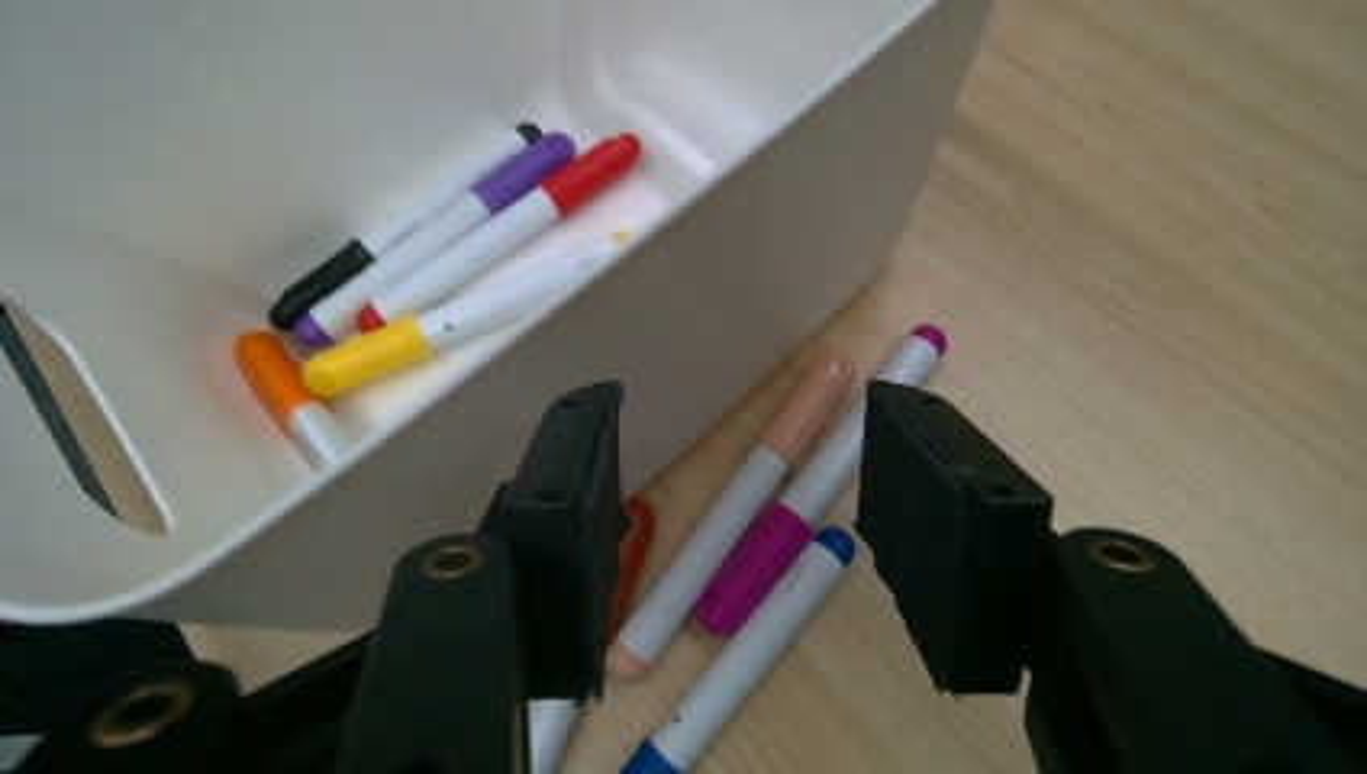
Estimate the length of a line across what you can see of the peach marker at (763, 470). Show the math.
Actual span ~ 13.2 cm
Endpoints: (618, 673), (846, 357)
Span in the image = sqrt((846 - 618)**2 + (673 - 357)**2) = 390 px
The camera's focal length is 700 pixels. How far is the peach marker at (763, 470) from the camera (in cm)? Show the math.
Depth = focal length * actual span / span in the image = 700 * 13.2 / 390 = 23.7 cm
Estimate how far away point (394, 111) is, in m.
0.269
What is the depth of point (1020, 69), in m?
0.312
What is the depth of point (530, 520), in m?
0.072
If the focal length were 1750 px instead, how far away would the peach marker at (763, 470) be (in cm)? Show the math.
Depth = focal length * actual span / span in the image = 1750 * 13.2 / 390 = 59.2 cm
